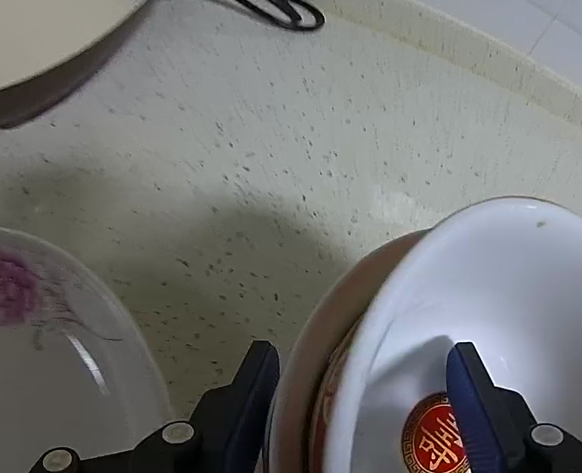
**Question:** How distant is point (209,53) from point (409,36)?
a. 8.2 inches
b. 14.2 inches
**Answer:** a

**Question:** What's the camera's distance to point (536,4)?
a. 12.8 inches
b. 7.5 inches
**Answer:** a

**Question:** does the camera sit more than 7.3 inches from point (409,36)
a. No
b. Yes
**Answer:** b

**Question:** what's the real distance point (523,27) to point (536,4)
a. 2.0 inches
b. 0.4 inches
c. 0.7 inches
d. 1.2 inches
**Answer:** d

